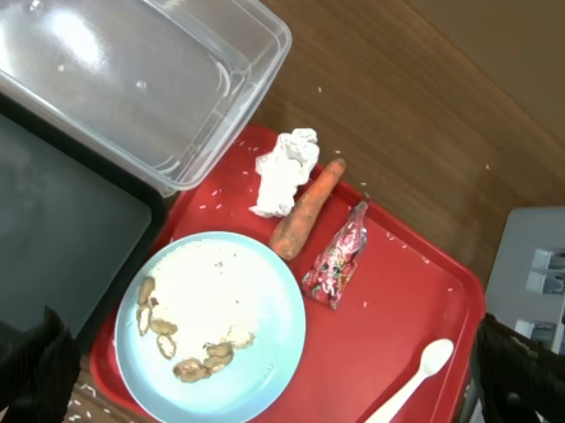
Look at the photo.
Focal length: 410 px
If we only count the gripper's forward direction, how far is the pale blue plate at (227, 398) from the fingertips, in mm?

The fingertips would draw even with the pale blue plate at (227, 398) after a forward move of 202 mm.

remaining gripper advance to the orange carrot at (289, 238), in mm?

Projected onto the approach axis, the distance from the fingertips to the orange carrot at (289, 238) comes to 288 mm.

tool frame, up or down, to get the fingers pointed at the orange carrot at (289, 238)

To aim directly at the orange carrot at (289, 238), the end effector must shift, in its own frame, down.

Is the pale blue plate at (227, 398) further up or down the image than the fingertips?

The pale blue plate at (227, 398) is further down in the image.

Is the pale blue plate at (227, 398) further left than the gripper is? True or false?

True.

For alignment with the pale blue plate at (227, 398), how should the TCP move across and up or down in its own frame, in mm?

The in-plane displacement from the gripper axis to the pale blue plate at (227, 398) amounts to 46 mm to the left and 282 mm down.

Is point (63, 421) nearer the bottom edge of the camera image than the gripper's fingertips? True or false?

True.

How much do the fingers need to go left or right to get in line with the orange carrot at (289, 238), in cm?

The left/right gap between the gripper fingers and the orange carrot at (289, 238) measures 1.5 cm to the right.

